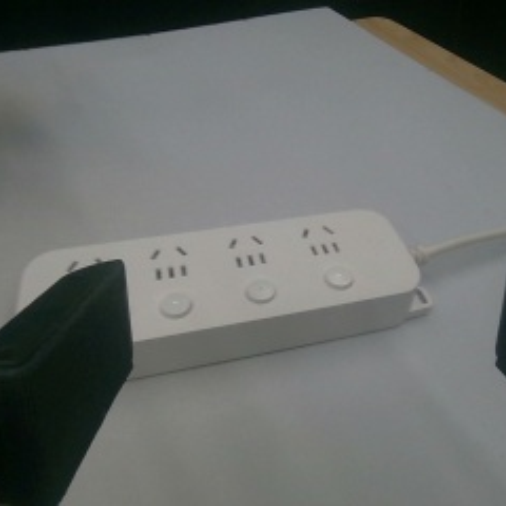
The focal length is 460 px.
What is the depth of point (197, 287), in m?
0.233
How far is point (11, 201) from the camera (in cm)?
31.7
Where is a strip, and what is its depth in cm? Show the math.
Pixel: (226, 285)
Endpoints: (213, 230), (230, 360)
Apparent span = √((230 − 213)² + (360 − 230)²) = 131 px
Actual span ≈ 7.3 cm
Distance from the camera = focal length × actual span / apparent span = 460 × 7.3 / 131 = 25.6 cm
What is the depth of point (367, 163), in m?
0.374
